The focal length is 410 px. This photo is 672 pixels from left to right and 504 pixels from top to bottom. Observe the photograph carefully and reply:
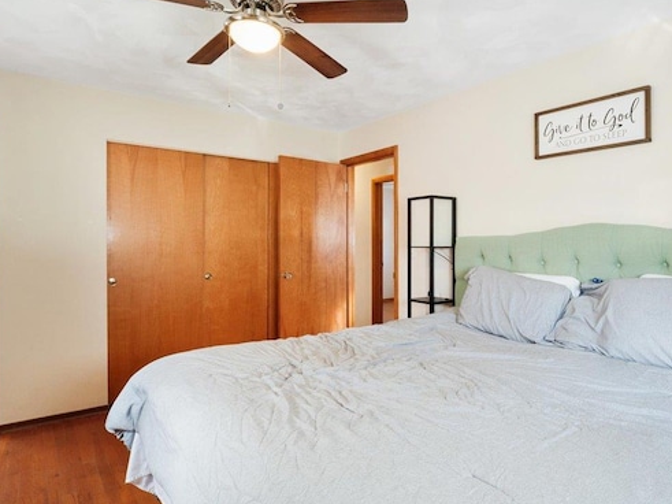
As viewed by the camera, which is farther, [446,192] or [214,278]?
[214,278]

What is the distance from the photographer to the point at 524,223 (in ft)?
8.26

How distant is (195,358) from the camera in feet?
5.54

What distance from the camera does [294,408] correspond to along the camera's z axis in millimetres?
1177

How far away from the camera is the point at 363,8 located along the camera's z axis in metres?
1.50

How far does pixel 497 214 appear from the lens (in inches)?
106

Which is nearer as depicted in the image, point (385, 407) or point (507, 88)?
point (385, 407)

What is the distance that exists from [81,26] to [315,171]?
212 centimetres

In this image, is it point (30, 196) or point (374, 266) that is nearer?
point (30, 196)

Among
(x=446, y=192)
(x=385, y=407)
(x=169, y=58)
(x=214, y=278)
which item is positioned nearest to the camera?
(x=385, y=407)

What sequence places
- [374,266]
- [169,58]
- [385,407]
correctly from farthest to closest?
[374,266] → [169,58] → [385,407]

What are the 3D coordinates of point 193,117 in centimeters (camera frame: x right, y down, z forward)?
(-117, -112, 348)

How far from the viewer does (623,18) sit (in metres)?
1.92

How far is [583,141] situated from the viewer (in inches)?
87.0

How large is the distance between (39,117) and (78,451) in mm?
2191

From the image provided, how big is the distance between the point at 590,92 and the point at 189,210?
2.97 metres

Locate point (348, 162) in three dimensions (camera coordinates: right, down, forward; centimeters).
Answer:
(13, -90, 411)

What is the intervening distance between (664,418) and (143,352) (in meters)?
3.31

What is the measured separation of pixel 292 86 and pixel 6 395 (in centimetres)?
283

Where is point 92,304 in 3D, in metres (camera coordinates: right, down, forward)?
(-1.77, 0.38, 3.11)

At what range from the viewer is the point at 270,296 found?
12.7 feet

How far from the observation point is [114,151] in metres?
3.20

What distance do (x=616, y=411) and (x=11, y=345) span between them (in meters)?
3.40
